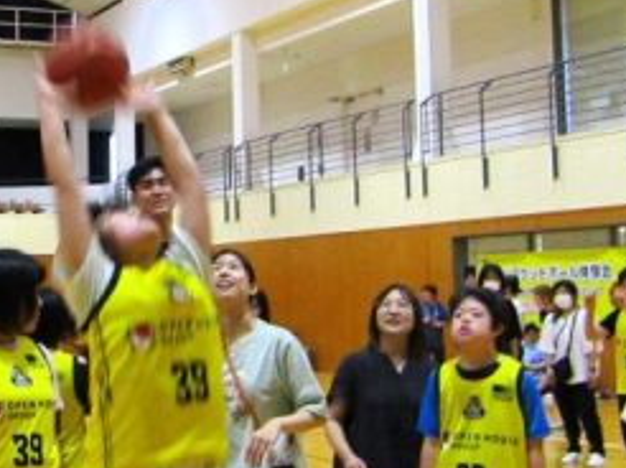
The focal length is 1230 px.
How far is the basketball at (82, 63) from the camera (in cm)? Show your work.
Edge pixels: (87, 24), (87, 112)
Actual span ≈ 20.1 cm
Apparent span = 112 - 24 = 88 px
Distance from the camera = focal length * actual span / apparent span = 1230 * 20.1 / 88 = 280.9 cm
